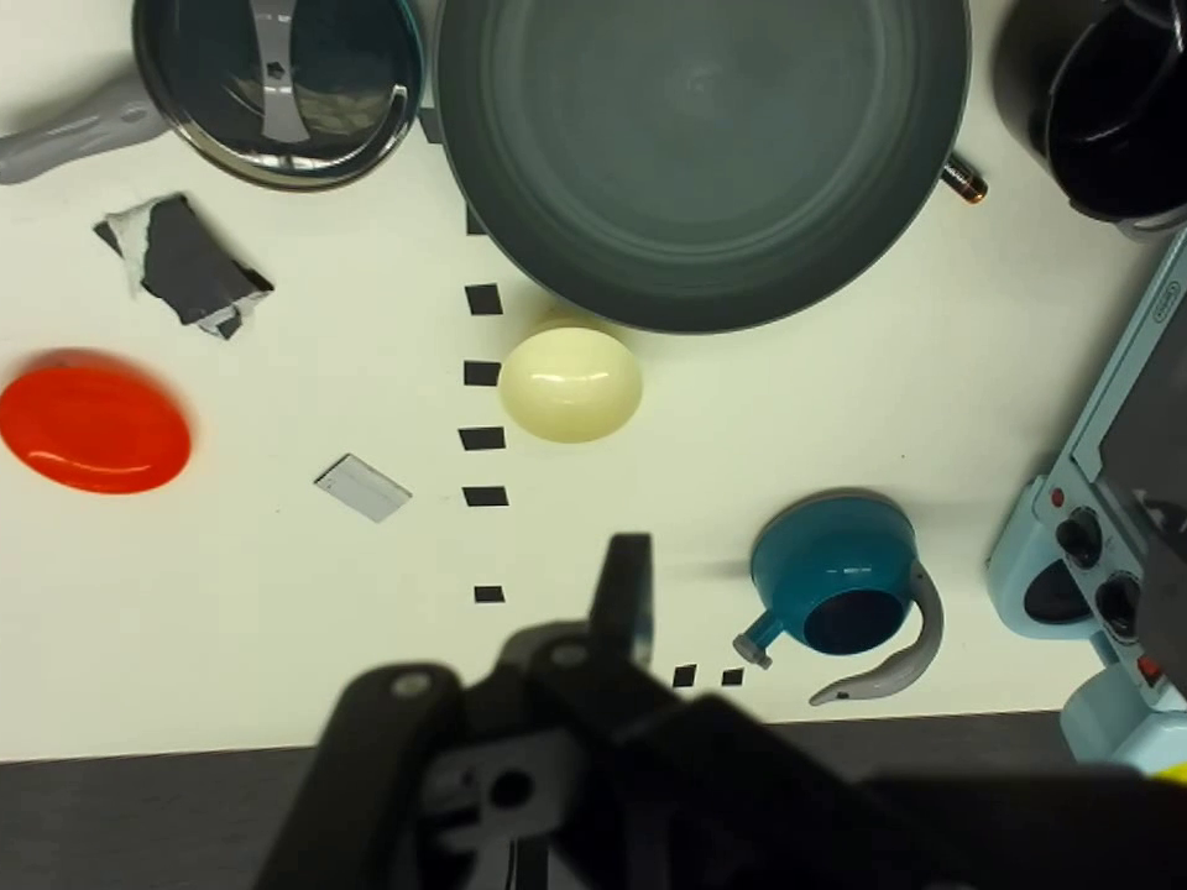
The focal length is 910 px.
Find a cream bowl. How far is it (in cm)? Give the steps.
Location: (570, 382)
Endpoints: (509, 416), (632, 354)
Size in pixels = √((632 − 509)² + (416 − 354)²) = 138 px
Real size ≈ 8.0 cm
Depth = focal length × real size / size in pixels = 910 × 8.0 / 138 = 52.8 cm
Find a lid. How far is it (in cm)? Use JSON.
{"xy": [213, 92], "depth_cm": 39.8}
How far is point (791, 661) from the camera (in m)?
0.767
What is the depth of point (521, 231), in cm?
46.6
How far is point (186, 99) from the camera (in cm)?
39.8
